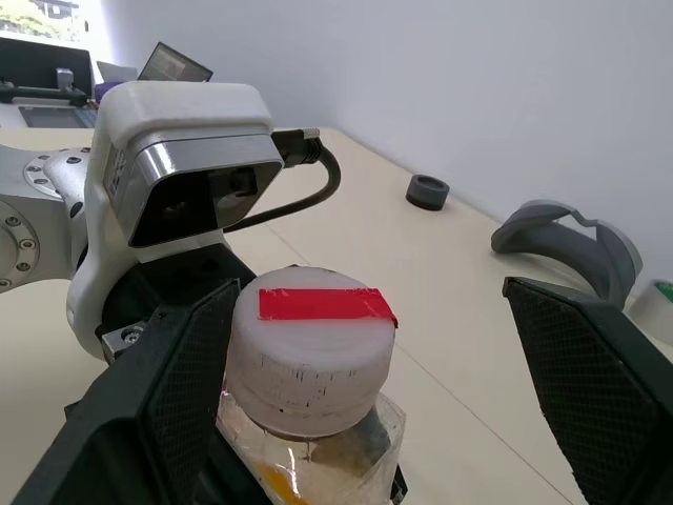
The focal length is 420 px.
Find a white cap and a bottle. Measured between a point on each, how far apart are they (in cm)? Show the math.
White cap: at (305, 378), depth ≈ 9.0 cm
Bottle: at (307, 418), depth ≈ 9.6 cm
Gap across the image ≈ 1.1 cm
Depth gap = 9.6 − 9.0 = 0.6 cm
Total distance = √(gap across the image² + depth gap²) = √(1.1² + 0.6²) = 1.3 cm
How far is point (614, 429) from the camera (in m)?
0.07
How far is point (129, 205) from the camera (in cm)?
11.2
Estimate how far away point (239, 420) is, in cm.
10.3
